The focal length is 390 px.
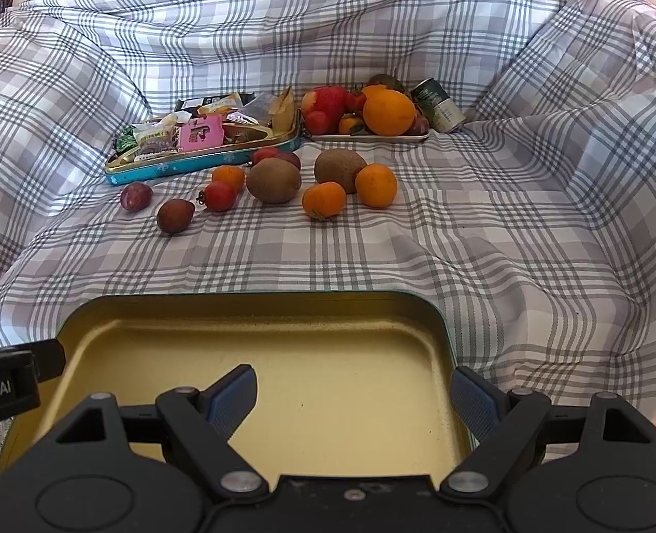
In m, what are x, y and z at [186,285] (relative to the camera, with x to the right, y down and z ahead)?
(-0.123, 0.016, 0.323)

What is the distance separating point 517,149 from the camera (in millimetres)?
469

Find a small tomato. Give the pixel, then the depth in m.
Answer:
(219, 196), 0.408 m

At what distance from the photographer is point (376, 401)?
0.252 metres

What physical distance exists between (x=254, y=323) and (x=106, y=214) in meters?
0.289

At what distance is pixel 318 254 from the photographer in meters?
0.348

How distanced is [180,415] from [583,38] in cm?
56.4

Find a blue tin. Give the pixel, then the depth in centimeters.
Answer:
(202,165), 51.2 centimeters

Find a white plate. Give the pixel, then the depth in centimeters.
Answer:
(373, 137), 53.5 centimeters

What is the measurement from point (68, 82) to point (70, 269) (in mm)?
380

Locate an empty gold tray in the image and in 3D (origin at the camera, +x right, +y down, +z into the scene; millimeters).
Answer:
(254, 300), at (-58, 26, 300)

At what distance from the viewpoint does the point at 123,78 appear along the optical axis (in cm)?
60.3

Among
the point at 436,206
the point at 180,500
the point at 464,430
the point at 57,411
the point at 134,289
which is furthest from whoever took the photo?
the point at 436,206

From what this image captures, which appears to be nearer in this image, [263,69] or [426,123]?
[426,123]

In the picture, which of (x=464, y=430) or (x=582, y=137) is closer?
(x=464, y=430)

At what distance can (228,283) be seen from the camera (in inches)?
12.62

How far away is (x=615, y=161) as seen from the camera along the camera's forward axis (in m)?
0.299

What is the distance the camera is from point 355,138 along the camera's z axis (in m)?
0.539

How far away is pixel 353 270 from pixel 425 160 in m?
0.249

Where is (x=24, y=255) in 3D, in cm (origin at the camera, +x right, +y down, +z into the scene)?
(-39.6, -1.8, 38.8)

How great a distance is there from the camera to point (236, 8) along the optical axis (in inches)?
21.85
